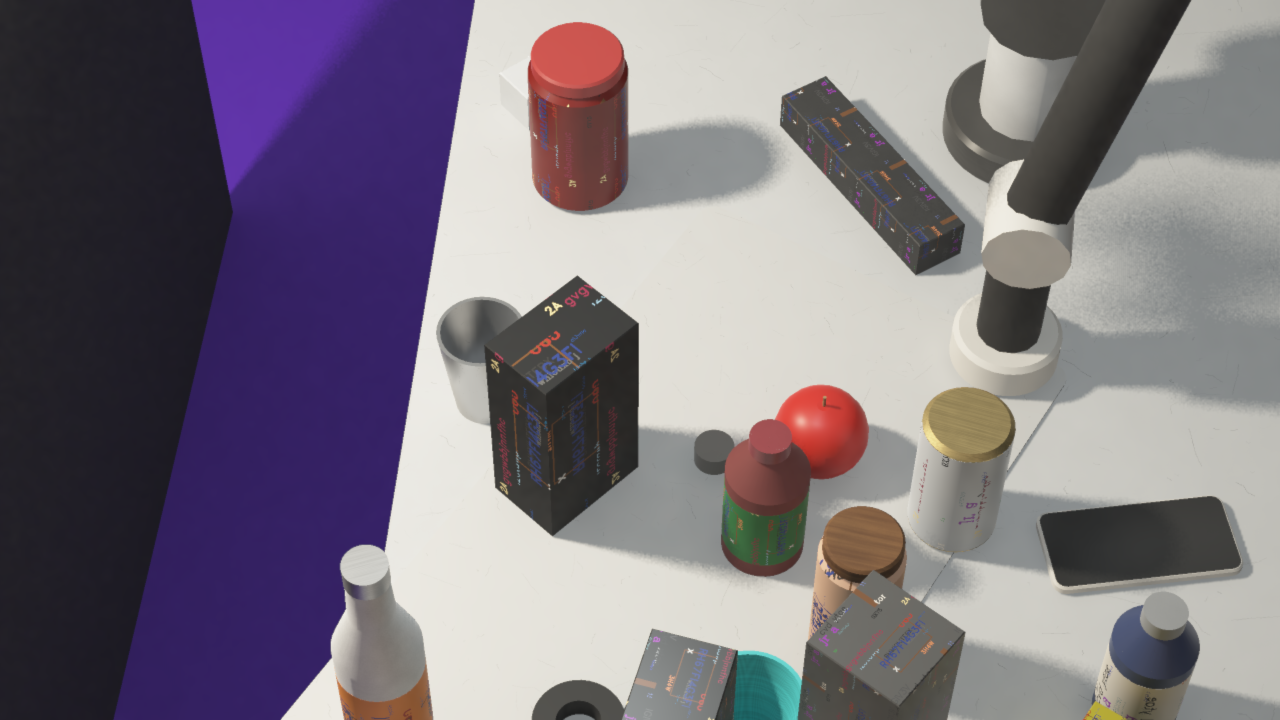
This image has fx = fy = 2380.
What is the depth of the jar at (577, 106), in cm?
200.0
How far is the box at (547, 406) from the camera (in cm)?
175.7
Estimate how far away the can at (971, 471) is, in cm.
170.0
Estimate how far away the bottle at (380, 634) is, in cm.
153.4
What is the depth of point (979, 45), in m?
2.088
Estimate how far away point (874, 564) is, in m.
1.582
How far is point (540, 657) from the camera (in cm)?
170.0
